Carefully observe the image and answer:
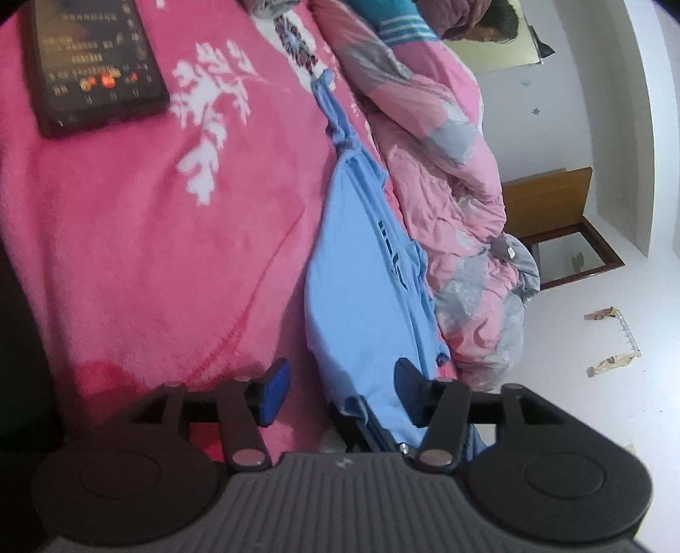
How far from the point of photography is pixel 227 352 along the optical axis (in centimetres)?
14.5

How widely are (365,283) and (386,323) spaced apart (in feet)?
0.231

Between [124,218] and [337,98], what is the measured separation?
507 mm

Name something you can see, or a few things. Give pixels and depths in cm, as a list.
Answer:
- pink bed (149, 255): 11.2 cm
- bunched quilt (446, 192): 83.0 cm

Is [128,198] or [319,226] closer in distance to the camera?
[128,198]

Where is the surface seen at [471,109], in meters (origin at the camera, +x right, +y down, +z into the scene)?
(0.376, -0.529, 0.755)

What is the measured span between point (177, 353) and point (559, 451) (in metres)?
0.137

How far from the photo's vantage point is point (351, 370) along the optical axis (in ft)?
0.839

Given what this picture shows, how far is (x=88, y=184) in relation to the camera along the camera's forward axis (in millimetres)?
85

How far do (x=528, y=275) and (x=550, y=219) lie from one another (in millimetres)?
2040

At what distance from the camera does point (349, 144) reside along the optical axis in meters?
0.394

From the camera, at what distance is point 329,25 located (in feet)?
1.733

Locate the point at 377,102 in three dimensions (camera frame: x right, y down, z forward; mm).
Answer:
(85, -452, 662)

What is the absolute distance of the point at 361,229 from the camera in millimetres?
399

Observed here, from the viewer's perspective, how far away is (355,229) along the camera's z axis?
376 mm

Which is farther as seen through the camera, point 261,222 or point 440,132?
point 440,132

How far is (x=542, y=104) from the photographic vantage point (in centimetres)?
197.1

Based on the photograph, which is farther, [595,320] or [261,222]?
[595,320]
